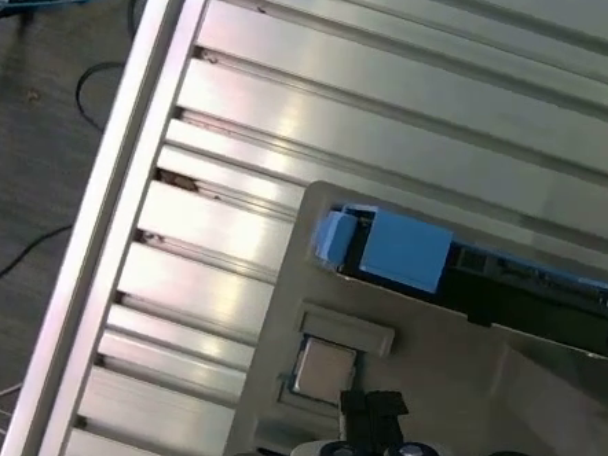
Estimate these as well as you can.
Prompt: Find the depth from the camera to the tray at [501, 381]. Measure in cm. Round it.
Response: The tray at [501, 381] sits 32 cm from the camera.

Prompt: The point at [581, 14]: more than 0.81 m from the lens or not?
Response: no

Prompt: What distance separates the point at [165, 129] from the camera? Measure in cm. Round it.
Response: The distance from the camera to the point at [165, 129] is 34 cm.

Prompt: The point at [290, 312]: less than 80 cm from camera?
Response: yes

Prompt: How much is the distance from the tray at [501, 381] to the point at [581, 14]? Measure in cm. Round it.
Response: distance from the tray at [501, 381] to the point at [581, 14] is roughly 23 cm

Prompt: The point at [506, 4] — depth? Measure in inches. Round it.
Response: Looking through the camera, the point at [506, 4] is about 13 in away.

